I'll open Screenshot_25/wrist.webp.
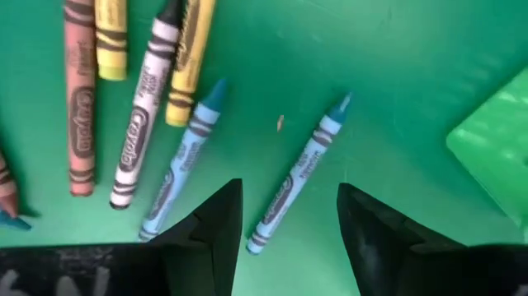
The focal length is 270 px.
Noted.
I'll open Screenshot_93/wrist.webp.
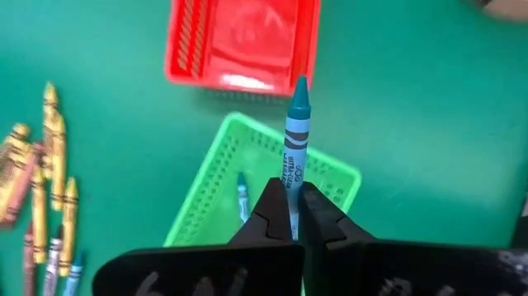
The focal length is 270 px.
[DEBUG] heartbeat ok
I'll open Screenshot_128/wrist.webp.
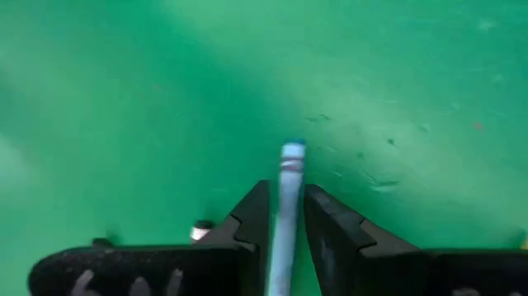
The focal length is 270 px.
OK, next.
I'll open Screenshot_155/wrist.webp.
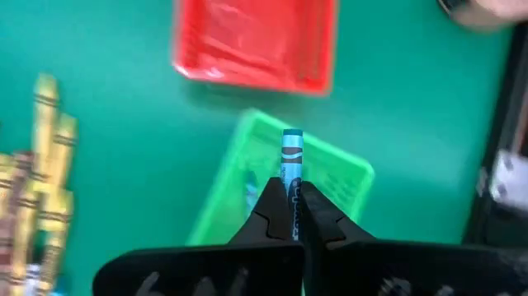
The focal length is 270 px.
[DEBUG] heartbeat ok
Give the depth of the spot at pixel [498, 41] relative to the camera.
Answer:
About 29.4 centimeters.
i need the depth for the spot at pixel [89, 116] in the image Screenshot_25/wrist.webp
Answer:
About 9.9 centimeters.
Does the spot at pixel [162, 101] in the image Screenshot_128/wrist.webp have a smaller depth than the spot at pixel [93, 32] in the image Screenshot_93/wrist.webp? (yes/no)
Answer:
Yes.
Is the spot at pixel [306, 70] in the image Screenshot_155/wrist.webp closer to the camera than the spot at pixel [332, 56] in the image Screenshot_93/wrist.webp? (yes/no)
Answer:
Yes.
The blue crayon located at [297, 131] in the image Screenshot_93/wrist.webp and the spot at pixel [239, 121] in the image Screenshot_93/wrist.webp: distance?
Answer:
About 11.7 centimeters.
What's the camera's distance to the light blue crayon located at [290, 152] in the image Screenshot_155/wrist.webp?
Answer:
About 10.3 centimeters.
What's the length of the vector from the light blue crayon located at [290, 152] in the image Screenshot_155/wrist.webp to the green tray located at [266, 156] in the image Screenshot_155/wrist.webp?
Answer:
About 14.0 centimeters.
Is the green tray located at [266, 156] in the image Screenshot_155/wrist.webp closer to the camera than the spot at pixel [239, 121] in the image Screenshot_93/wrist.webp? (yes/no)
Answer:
No.
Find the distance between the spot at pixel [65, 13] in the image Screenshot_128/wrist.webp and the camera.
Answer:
About 15.4 centimeters.
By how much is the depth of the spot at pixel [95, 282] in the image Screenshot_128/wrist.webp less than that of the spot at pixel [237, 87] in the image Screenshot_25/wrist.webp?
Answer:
6.3 centimeters.
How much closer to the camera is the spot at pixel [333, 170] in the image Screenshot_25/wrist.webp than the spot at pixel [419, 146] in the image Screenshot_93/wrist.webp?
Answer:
13.2 centimeters.
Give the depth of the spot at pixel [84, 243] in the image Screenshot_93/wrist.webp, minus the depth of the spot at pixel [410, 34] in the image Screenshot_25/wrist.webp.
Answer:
16.0 centimeters.
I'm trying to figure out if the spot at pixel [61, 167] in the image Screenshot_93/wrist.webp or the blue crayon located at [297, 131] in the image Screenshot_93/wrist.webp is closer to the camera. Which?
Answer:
The blue crayon located at [297, 131] in the image Screenshot_93/wrist.webp.
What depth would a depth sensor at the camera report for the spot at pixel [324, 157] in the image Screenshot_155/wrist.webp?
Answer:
About 21.6 centimeters.
